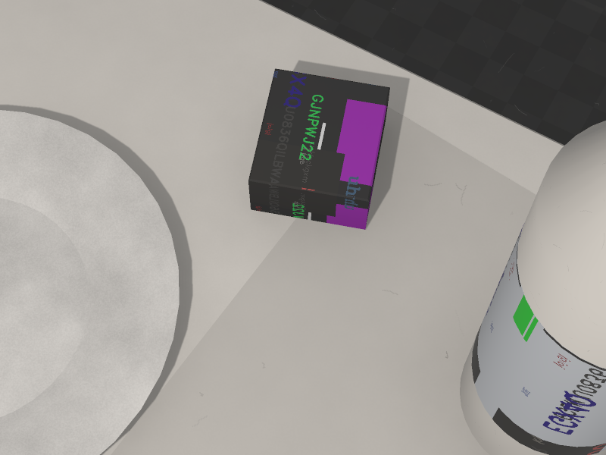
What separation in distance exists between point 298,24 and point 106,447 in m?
0.246

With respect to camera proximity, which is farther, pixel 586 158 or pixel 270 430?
pixel 270 430

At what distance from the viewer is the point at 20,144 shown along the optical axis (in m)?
0.558

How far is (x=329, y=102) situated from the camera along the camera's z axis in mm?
545

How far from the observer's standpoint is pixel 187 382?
1.705ft

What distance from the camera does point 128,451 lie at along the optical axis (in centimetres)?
50.6

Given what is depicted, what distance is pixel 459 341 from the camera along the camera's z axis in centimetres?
52.9

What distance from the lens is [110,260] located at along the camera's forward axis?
0.535 meters

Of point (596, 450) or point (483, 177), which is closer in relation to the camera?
point (596, 450)

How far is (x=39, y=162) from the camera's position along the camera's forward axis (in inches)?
21.86

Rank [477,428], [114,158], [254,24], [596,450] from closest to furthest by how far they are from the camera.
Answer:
1. [596,450]
2. [477,428]
3. [114,158]
4. [254,24]

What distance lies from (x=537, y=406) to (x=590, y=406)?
2.7 cm

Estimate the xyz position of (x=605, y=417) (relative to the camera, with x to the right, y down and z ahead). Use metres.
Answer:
(0.110, 0.069, 0.411)

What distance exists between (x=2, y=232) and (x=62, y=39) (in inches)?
4.54

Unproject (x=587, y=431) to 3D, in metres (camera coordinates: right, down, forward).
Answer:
(0.107, 0.077, 0.429)

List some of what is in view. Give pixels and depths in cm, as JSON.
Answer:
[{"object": "box", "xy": [318, 149], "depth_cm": 53.5}]

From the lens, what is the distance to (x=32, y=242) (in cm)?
54.5

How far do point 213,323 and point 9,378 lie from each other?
0.314 feet
